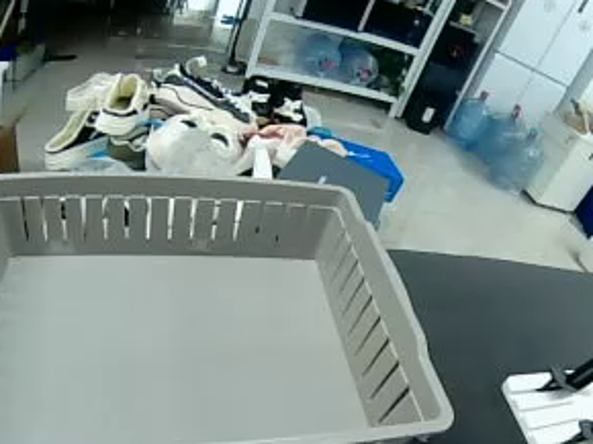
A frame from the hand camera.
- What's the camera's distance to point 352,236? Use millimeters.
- 369mm
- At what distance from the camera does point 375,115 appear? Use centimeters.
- 321.9cm
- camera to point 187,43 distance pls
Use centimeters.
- 354.7cm
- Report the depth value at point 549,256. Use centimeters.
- 217.8cm
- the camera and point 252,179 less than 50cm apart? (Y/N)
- Y
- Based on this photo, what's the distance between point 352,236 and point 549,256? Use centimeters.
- 228.6cm
